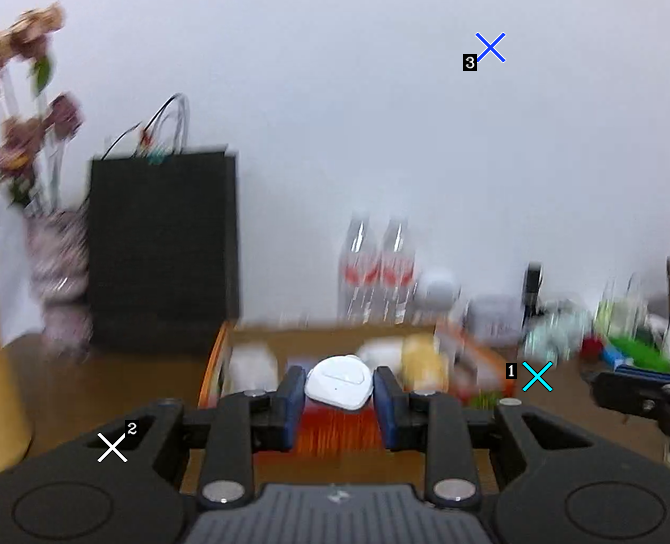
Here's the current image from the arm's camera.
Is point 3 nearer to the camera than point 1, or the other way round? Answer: point 1
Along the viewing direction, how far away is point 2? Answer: approx. 73 millimeters
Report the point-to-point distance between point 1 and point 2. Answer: approx. 596 millimeters
